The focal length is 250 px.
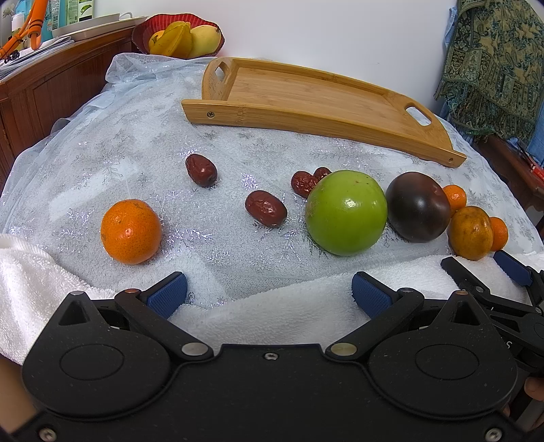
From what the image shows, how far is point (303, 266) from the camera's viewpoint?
0.550 ft

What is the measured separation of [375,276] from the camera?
155mm

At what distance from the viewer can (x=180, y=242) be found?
0.163 m

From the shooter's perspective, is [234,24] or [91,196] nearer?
[91,196]

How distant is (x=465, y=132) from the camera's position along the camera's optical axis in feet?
2.024

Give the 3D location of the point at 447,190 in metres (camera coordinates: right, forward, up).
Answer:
(0.185, 0.218, 0.024)

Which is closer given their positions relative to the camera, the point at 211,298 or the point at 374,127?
the point at 211,298

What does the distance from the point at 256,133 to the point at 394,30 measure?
0.678 m

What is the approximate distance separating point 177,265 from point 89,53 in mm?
434

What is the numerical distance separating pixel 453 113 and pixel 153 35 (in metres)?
0.828

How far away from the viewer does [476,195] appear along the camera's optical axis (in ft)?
0.896

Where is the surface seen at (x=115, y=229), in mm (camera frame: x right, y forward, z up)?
(-91, 130, -9)

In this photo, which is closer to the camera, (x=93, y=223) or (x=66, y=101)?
(x=93, y=223)

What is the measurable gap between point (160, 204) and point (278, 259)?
0.097 meters

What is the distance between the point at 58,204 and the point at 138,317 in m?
0.175

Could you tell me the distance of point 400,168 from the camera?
26.0 centimetres

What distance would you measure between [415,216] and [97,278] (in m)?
0.238

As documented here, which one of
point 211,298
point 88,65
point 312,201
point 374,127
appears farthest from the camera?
point 88,65

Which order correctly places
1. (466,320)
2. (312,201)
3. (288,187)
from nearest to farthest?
(466,320) < (312,201) < (288,187)

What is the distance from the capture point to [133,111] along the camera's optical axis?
280 millimetres

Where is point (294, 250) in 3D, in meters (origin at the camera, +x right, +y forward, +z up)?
(0.016, 0.174, -0.025)

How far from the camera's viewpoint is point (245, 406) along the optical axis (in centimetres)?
4.2

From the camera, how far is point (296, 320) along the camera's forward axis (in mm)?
125
